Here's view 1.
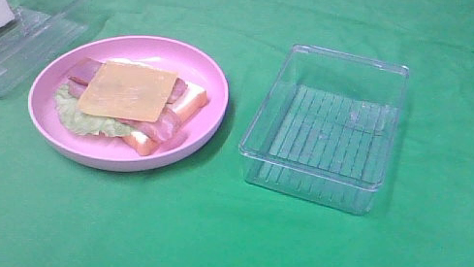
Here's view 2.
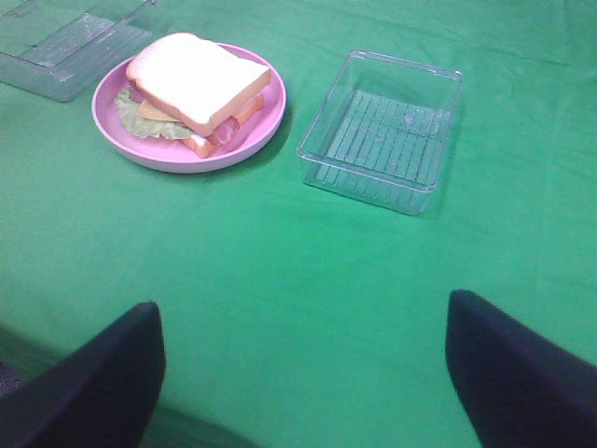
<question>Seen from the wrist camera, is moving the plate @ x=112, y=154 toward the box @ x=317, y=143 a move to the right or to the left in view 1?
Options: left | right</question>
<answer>right</answer>
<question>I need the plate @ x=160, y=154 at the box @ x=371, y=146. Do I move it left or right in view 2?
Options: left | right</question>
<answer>right</answer>
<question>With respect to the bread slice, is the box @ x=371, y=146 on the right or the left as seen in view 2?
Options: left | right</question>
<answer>right</answer>
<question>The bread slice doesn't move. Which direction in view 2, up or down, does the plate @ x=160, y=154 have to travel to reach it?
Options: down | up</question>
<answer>up</answer>
